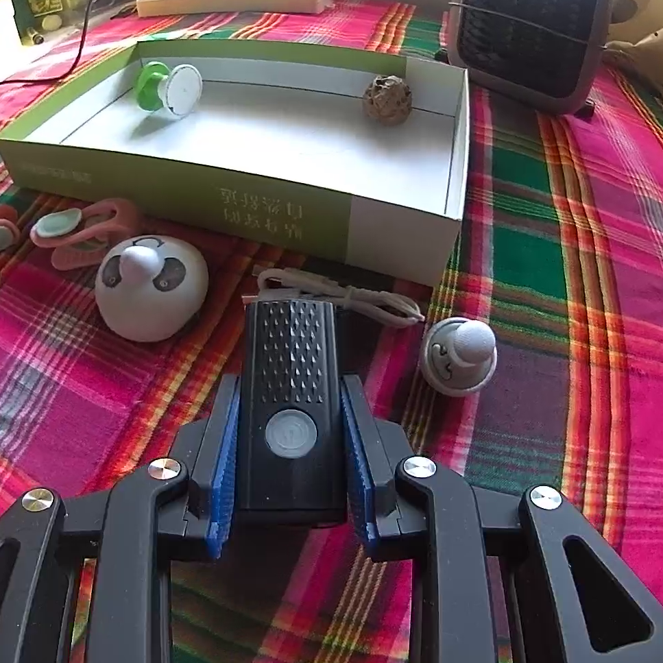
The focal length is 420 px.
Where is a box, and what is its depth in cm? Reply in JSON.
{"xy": [279, 157], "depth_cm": 21.5}
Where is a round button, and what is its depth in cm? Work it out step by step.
Position in the image: (290, 429)
Edges: (264, 434), (317, 434)
Apparent size = 317 - 264 = 53 px
True size: about 1.3 cm
Depth = focal length * true size / apparent size = 420 * 1.3 / 53 = 10.3 cm
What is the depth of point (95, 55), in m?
0.371
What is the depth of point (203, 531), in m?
0.065
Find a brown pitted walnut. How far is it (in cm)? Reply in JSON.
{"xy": [385, 98], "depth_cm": 21.5}
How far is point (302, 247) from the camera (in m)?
0.167
